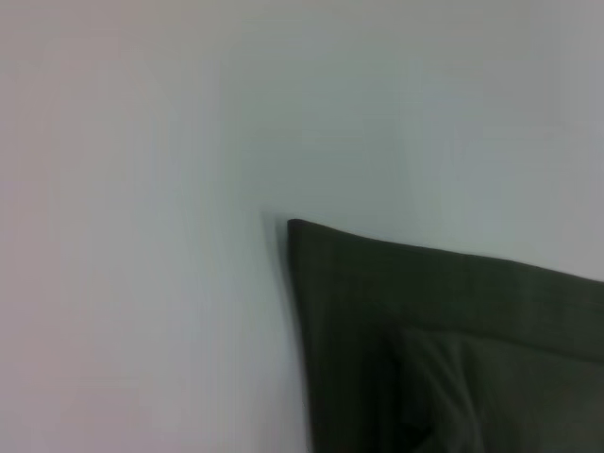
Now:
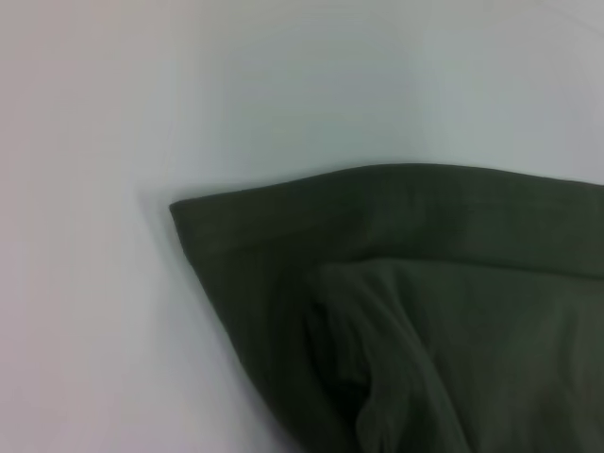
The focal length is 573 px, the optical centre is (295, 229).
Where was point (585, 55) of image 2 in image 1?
out of view
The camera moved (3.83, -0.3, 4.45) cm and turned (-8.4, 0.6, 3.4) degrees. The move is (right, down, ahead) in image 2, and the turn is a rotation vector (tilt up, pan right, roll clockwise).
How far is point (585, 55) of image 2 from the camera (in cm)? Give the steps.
Same point in image 1: out of view, so can't triangulate
Depth ≈ 39.8 cm
